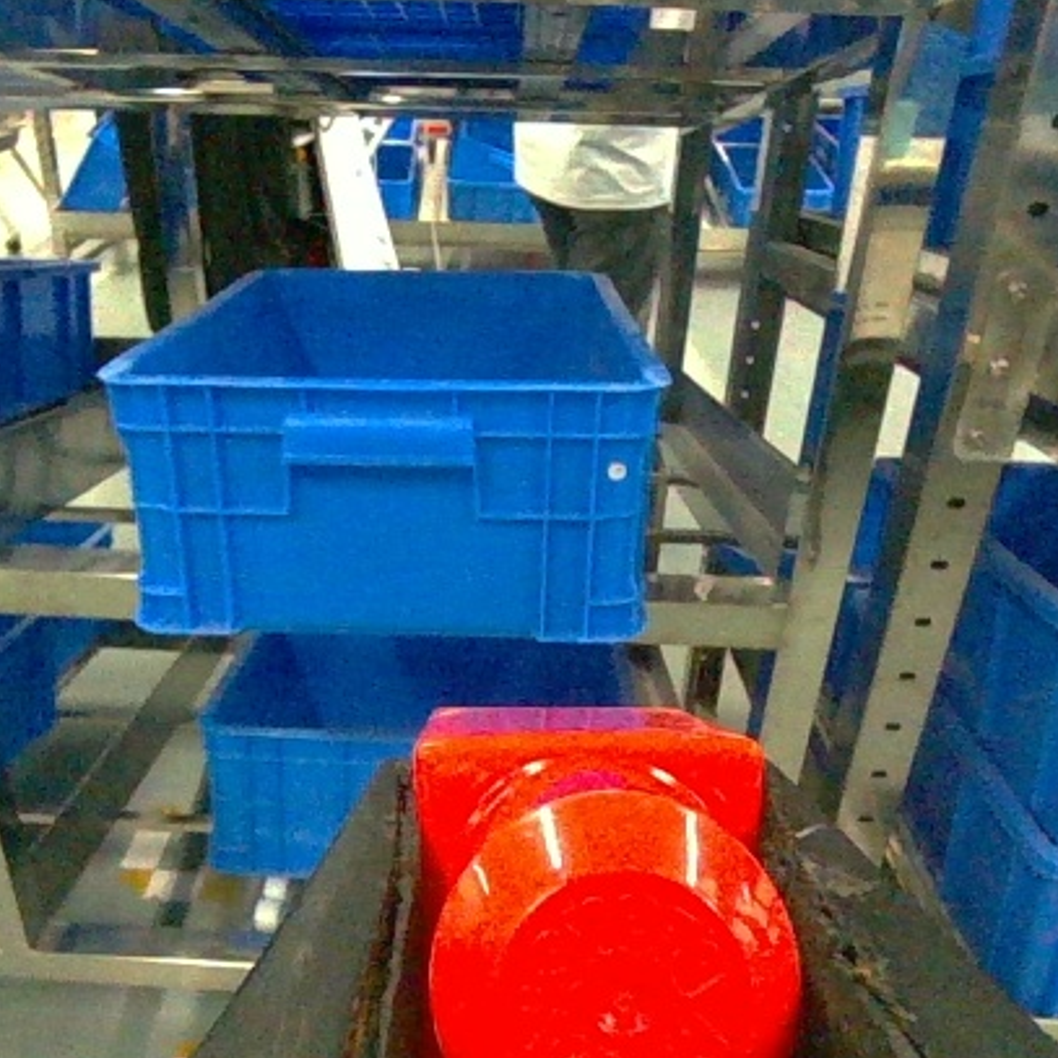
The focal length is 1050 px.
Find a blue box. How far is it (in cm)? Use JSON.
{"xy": [375, 451], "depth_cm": 59.0}
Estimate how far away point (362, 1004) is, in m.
0.065
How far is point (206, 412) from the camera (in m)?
0.597
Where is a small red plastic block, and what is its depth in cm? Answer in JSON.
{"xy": [612, 931], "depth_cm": 7.0}
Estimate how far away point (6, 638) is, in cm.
119.4
